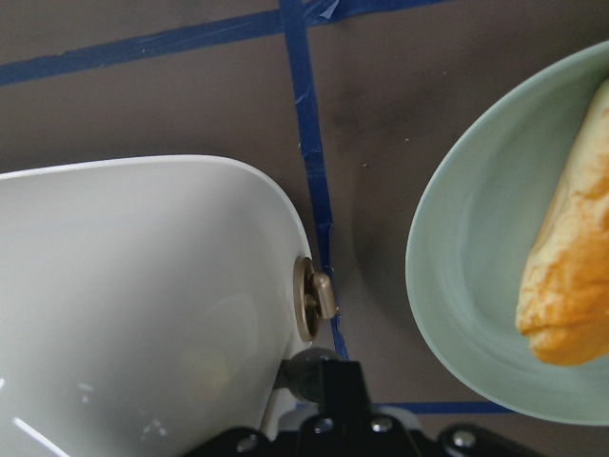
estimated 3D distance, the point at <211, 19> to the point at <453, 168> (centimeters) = 12.9
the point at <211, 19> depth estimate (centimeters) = 20.1
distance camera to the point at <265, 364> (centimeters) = 15.4
